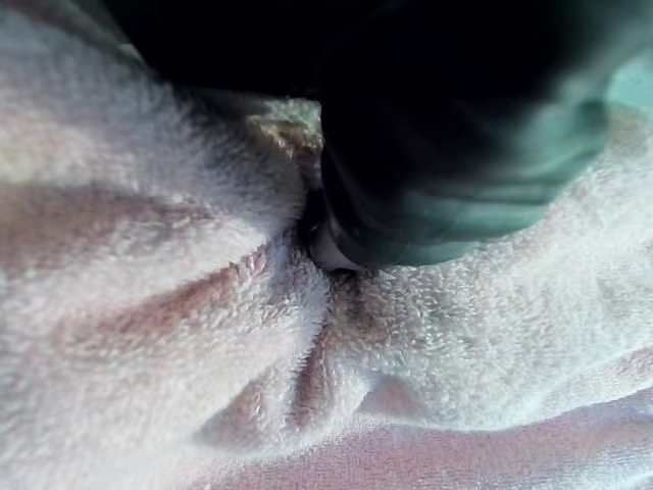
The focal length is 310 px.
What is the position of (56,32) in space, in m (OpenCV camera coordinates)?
(-0.059, -0.046, 0.064)

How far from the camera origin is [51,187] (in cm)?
7.0

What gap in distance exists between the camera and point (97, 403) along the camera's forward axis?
0.236 feet

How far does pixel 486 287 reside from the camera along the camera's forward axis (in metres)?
0.076

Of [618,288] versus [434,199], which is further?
[618,288]

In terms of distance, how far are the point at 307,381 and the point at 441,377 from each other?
3.6cm

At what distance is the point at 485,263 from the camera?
7.6 centimetres

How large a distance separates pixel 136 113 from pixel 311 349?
0.071 meters

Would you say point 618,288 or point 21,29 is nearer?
point 21,29

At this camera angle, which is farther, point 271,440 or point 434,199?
point 271,440

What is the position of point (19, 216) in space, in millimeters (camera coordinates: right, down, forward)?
(-69, -8, 67)

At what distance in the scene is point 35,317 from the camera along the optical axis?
6.8cm

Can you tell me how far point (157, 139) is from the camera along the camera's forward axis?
2.87 inches

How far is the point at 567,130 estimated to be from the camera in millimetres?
51

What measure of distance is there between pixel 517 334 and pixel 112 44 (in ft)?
0.391

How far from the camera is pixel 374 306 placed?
80 mm

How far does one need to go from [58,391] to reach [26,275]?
2.8 cm

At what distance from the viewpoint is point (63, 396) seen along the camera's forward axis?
71 mm

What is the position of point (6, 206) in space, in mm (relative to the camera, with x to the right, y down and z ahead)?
(-72, -10, 67)

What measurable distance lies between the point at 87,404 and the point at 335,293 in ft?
0.209

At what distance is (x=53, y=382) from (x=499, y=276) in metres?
0.107
